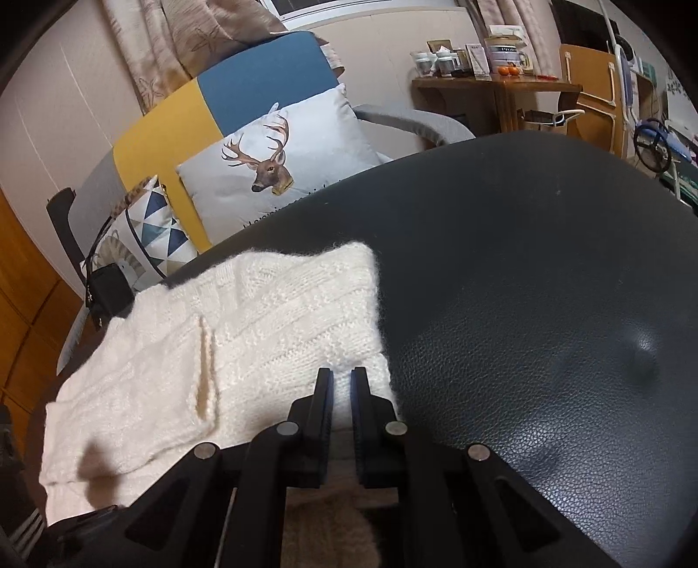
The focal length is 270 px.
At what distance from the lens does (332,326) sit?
0.131 meters

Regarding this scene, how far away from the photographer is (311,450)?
0.239 ft

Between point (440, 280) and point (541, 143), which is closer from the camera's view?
point (440, 280)

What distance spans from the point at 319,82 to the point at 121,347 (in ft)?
2.672

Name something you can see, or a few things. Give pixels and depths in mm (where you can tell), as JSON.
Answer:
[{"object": "triangle-pattern cushion", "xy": [152, 227], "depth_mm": 595}, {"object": "cluttered wooden side table", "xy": [493, 88]}, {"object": "black leather seat", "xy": [545, 284], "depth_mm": 118}, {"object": "cream knitted sweater", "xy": [261, 323], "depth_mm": 146}, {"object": "deer cushion", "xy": [279, 166], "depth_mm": 581}, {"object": "black handbag", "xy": [109, 288]}]

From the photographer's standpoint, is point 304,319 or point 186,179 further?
point 186,179

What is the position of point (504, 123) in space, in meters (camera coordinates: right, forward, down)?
(0.503, 0.589, -0.572)

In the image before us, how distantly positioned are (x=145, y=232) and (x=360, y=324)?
0.766 m

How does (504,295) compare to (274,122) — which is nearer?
(504,295)

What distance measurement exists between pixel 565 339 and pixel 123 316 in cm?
40.4

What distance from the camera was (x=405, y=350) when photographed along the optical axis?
0.124m

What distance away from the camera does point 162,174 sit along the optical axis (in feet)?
2.016

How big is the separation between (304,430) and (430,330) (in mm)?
77

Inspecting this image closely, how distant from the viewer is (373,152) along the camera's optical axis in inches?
24.98

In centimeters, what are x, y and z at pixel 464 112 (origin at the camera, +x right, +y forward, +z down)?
(51.4, 84.3, -82.5)

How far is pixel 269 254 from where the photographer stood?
7.49 inches

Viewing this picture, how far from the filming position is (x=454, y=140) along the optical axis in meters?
0.351

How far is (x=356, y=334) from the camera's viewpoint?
0.128 metres
